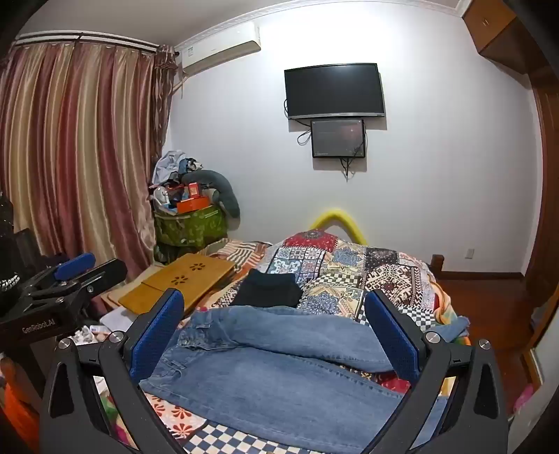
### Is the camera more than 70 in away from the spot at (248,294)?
no

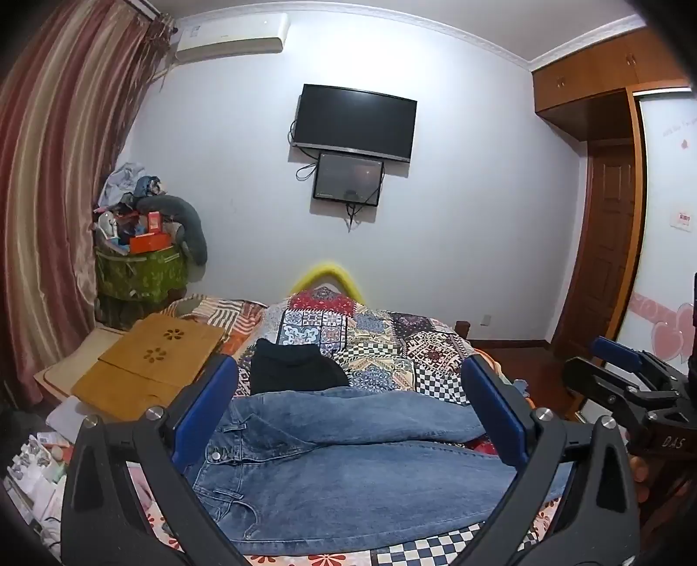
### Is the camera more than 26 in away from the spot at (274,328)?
yes

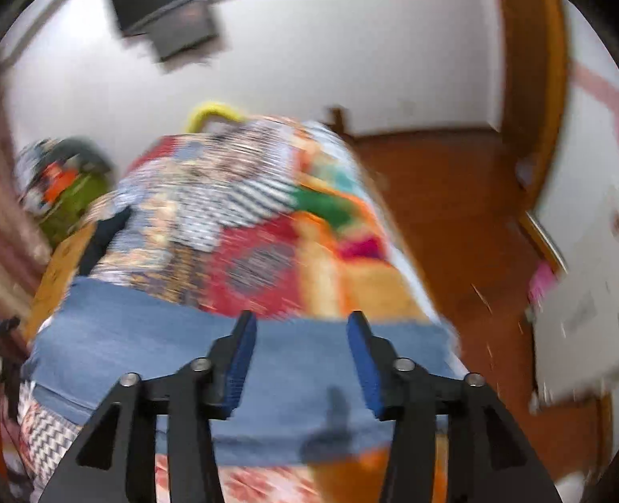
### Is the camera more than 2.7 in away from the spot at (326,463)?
yes

